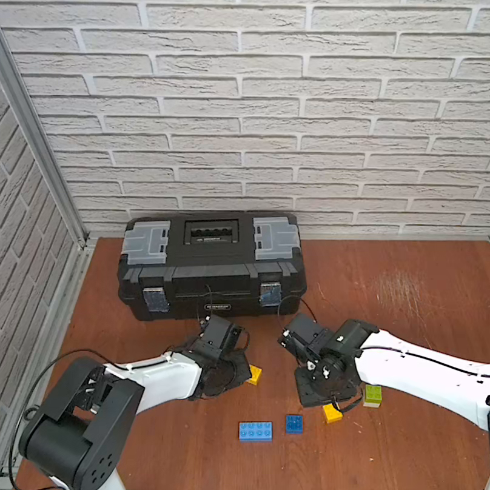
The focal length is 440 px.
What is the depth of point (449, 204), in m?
1.189
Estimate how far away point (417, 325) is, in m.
1.051
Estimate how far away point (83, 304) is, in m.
1.093
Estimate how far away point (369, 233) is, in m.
1.269
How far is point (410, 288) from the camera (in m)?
1.128
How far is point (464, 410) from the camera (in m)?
0.507
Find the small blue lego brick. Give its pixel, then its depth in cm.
(295, 424), 87.7 cm
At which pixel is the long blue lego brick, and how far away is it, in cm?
(250, 432), 87.2 cm
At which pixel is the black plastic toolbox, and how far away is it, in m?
(171, 265), 0.924 m
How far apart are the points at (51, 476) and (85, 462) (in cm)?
5.1
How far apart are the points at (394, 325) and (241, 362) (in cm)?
40.7
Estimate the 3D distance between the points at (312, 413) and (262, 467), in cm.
14.9
